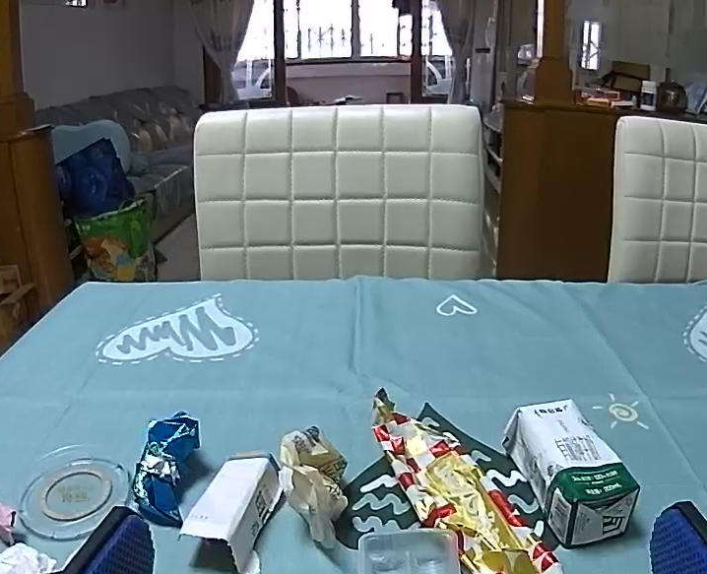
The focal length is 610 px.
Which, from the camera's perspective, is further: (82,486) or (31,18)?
(31,18)

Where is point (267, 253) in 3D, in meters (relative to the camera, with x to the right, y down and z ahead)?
(-0.119, -0.047, 0.836)

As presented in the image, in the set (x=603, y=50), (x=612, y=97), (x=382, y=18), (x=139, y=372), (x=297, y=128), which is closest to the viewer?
(x=139, y=372)

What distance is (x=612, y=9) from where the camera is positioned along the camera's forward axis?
227.6 centimetres

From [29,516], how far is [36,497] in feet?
0.07

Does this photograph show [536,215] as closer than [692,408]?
No

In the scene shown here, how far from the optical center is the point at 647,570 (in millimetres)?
294

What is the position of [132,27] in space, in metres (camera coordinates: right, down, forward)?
(-1.903, -2.245, 4.630)

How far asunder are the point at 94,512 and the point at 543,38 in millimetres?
2021

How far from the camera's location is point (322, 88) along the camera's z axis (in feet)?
17.21

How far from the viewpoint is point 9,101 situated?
81.51 inches

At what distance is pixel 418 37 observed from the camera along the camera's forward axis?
5094 mm

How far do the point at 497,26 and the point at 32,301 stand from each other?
4.44 meters

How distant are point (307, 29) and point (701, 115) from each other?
3.98 meters

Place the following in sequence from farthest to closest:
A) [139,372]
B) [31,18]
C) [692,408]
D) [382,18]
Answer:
[382,18]
[31,18]
[139,372]
[692,408]

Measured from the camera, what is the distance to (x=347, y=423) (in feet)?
1.48

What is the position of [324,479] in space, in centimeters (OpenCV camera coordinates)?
(-1.8, 11.4, 34.7)

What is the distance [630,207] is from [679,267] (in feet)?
0.42

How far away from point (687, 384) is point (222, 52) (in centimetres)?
556.8

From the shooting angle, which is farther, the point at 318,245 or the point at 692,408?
the point at 318,245

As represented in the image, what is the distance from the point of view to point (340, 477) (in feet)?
1.21

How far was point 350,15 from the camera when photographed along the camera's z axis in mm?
5054

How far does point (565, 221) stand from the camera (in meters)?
1.98
